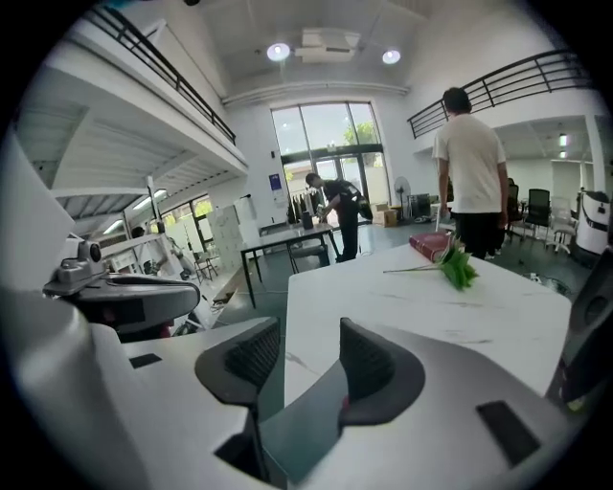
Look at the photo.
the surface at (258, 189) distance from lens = 13 ft
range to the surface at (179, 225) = 12 ft
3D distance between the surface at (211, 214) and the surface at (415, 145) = 23 ft
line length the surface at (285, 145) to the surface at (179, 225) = 14 ft
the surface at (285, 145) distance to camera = 12 ft
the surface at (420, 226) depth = 11 ft
